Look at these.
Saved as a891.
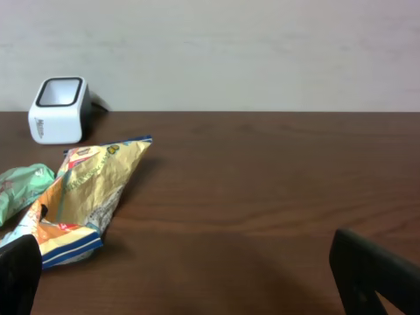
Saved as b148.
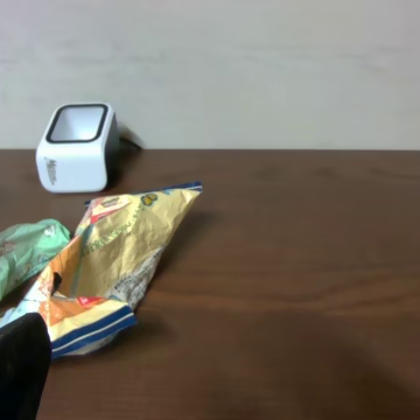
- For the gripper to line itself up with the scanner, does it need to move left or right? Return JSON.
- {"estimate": "left"}
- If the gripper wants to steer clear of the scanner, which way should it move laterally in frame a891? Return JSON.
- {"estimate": "right"}
